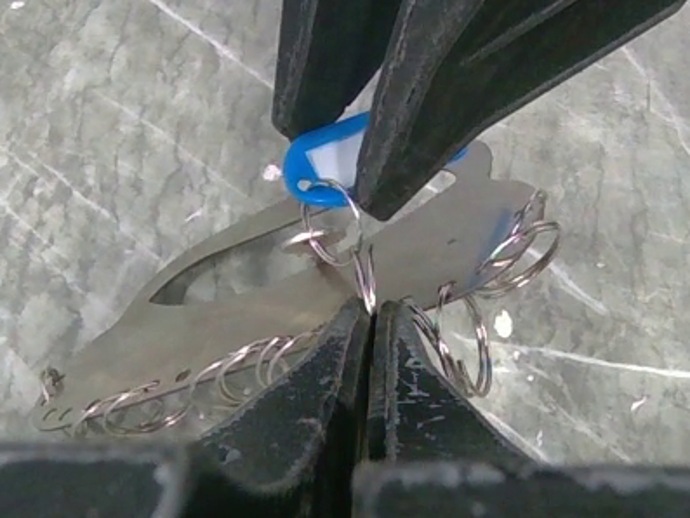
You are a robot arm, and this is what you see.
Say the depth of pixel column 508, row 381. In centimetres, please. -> 22.7
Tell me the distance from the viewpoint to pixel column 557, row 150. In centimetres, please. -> 25.4
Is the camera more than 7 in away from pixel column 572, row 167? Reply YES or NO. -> YES
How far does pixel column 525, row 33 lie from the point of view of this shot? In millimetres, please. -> 141
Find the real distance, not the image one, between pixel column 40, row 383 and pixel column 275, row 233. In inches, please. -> 3.3
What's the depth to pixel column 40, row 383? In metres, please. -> 0.240
